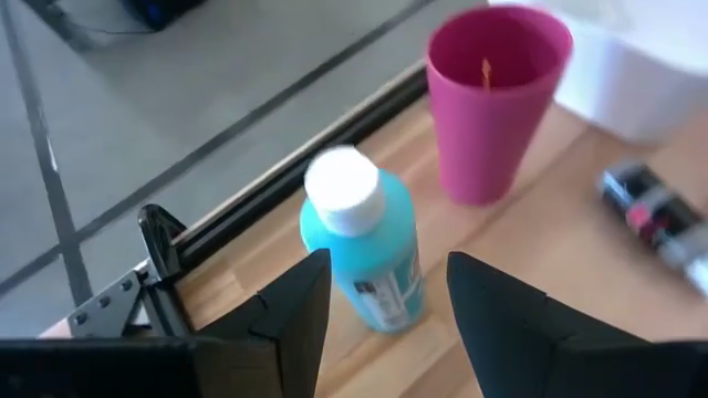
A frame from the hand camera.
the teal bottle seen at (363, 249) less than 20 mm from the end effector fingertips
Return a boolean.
false
